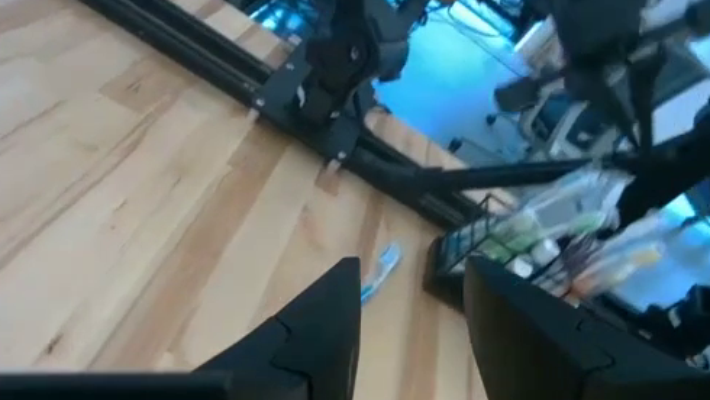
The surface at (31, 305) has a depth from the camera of 0.298 meters.
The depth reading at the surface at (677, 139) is 0.474 meters.
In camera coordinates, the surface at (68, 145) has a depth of 0.385 meters.
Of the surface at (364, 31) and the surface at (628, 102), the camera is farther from the surface at (364, 31).
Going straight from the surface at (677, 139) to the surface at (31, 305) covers 0.581 meters.
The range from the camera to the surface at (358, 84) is 0.496 meters.
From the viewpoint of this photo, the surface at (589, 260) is 0.465 meters away.
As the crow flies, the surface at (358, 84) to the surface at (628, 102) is 0.257 meters.
